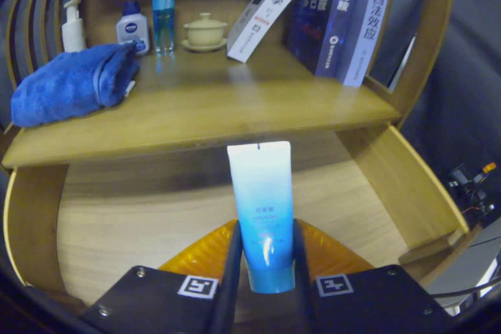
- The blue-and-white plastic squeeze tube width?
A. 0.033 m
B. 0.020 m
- A
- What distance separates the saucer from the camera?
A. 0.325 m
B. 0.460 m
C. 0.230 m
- A
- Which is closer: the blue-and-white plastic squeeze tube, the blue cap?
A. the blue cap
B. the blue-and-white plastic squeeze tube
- B
